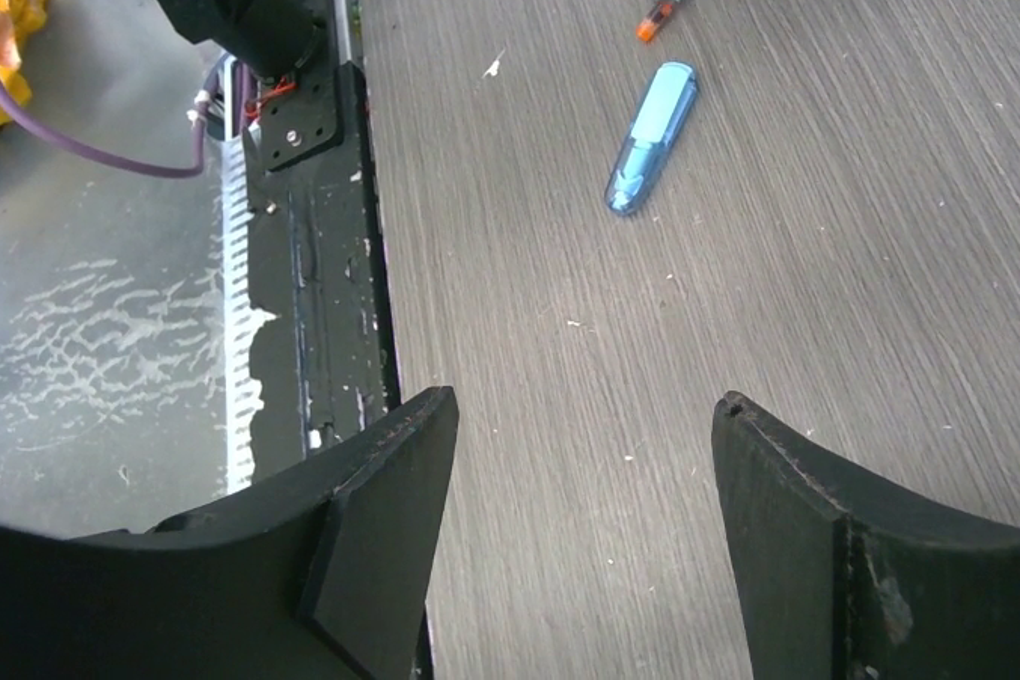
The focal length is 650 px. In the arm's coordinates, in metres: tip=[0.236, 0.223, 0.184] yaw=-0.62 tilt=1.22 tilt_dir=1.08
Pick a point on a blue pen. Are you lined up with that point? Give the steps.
Blue pen: at (672, 88)
Where the gripper would land if it went straight down: (707, 477)
Error right in the picture ≈ -0.003 m
Error up in the picture ≈ 0.206 m
Picture right, in the arm's axes = (cos(yaw), sin(yaw)) = (cos(-0.62), sin(-0.62)) = (0.814, -0.581)
Picture up, in the arm's axes = (-sin(yaw), cos(yaw)) = (0.581, 0.814)
Move = error right × picture right + error up × picture up = -0.003 × (0.814, -0.581) + 0.206 × (0.581, 0.814) = (0.117, 0.169) m
Goal = tip + move = (0.236, 0.223) + (0.117, 0.169) = (0.353, 0.392) m
Length of the move = √(0.117² + 0.169²) = 0.206 m
Lined up (within 0.02 m)? 0.206 ≥ 0.02, so no
